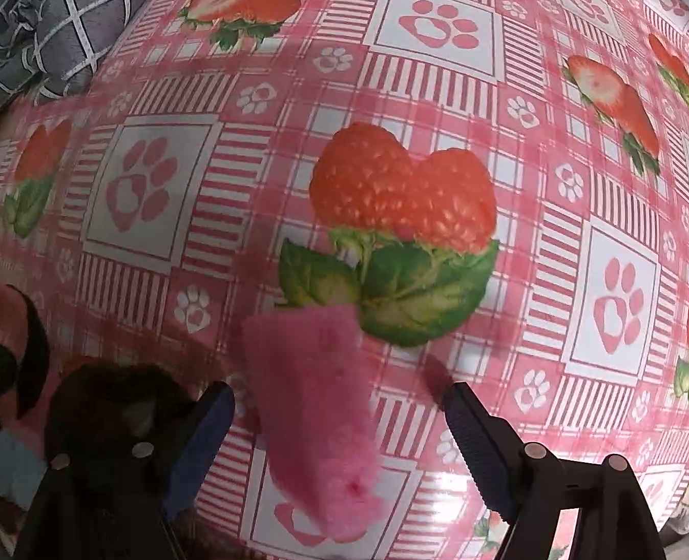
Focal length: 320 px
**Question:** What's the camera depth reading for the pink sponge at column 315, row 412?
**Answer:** Around 10.9 centimeters

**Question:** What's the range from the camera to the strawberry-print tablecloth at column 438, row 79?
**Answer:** Around 12.0 centimeters

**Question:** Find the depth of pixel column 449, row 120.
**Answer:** Around 11.9 centimeters

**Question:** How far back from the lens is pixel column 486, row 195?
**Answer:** Around 11.7 centimeters

